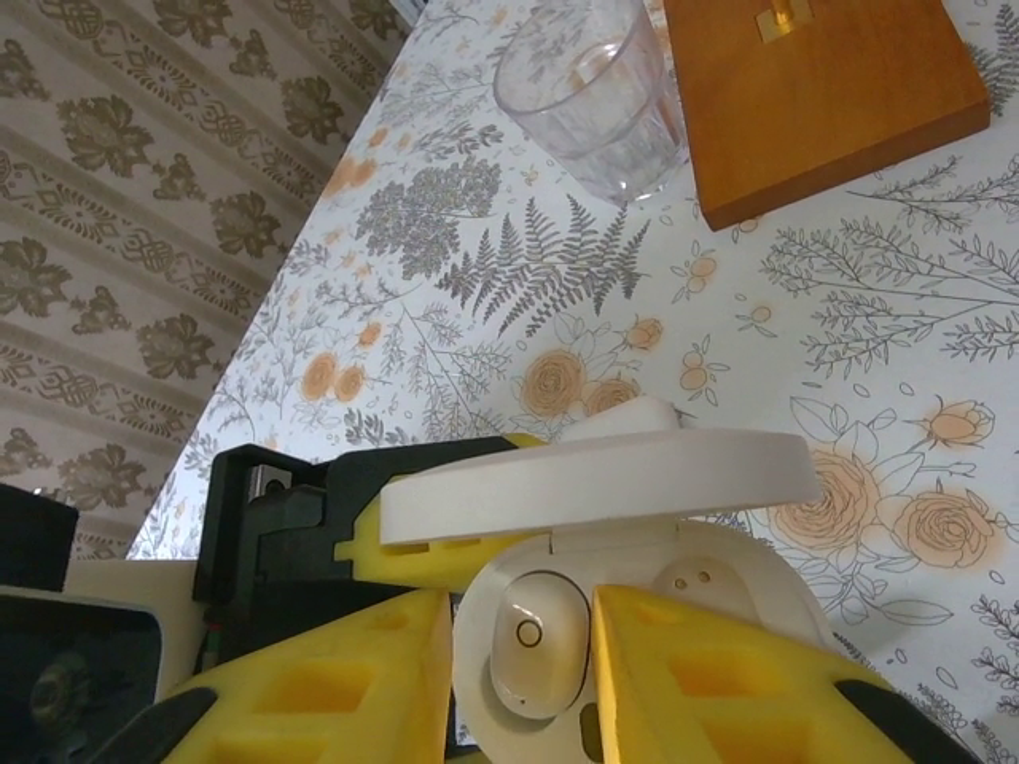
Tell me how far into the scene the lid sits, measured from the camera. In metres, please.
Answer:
approximately 0.07 metres
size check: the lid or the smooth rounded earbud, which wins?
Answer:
the lid
